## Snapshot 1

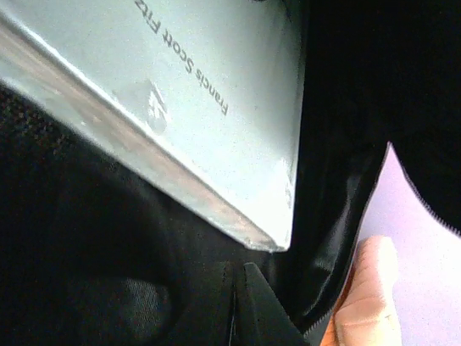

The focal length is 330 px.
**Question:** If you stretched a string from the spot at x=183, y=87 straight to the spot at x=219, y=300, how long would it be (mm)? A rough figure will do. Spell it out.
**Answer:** fifty-two millimetres

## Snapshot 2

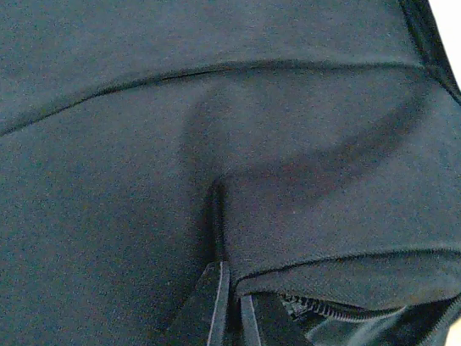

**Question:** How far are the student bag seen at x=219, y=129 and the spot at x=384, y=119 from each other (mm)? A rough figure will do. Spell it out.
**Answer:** eighty-two millimetres

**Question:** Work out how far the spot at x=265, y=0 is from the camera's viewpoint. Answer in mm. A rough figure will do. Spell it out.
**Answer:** one hundred eighty-eight millimetres

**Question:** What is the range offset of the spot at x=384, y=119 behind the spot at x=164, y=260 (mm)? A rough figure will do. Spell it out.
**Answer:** twenty-one millimetres

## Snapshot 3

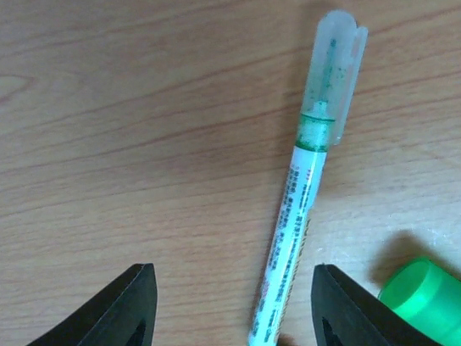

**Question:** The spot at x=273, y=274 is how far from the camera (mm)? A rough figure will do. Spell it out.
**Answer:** one hundred twenty-seven millimetres

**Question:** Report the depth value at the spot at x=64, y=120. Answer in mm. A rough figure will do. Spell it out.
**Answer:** one hundred thirty-eight millimetres

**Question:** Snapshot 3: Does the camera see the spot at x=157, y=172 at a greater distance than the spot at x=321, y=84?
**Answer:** yes

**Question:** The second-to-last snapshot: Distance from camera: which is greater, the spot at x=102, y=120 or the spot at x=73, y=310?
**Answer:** the spot at x=102, y=120

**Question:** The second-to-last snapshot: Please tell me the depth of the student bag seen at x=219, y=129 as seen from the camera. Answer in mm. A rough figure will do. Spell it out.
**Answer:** one hundred sixty-one millimetres

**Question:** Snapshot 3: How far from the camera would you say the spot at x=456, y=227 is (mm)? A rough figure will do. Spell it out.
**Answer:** one hundred eighteen millimetres

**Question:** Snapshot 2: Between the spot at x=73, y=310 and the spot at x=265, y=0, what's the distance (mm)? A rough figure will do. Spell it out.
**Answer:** one hundred eighty-five millimetres

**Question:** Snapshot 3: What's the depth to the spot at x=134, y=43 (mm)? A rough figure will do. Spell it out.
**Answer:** one hundred twenty-three millimetres

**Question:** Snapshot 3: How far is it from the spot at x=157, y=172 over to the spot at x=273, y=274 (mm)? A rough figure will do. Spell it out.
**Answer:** sixty-one millimetres

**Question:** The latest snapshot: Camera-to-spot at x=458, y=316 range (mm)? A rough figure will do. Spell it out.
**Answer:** one hundred eleven millimetres

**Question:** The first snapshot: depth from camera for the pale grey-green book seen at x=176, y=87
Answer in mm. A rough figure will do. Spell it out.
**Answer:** eighty-three millimetres

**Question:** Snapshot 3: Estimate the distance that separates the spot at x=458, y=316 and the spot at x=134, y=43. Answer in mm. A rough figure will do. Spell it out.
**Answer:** one hundred forty-nine millimetres

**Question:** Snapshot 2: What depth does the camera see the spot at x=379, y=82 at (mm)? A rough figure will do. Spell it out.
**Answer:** one hundred seventy-three millimetres

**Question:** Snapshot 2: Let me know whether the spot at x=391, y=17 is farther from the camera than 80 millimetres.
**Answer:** yes

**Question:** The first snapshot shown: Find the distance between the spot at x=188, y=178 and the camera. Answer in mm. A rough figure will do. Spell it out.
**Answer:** ninety-one millimetres

